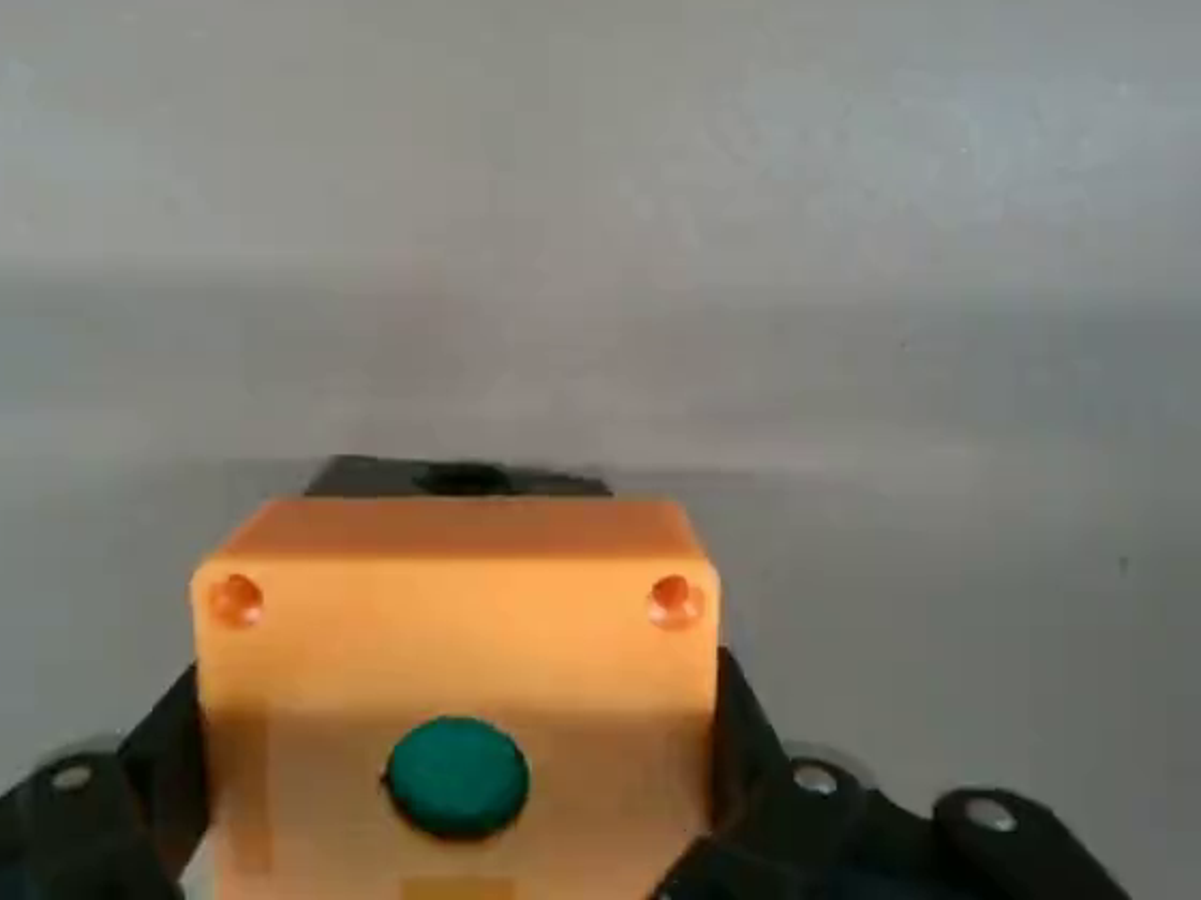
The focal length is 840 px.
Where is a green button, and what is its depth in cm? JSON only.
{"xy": [455, 772], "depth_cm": 12.4}
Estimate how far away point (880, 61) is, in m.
0.18
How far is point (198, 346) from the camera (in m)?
0.19
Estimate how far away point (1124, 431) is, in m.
0.20
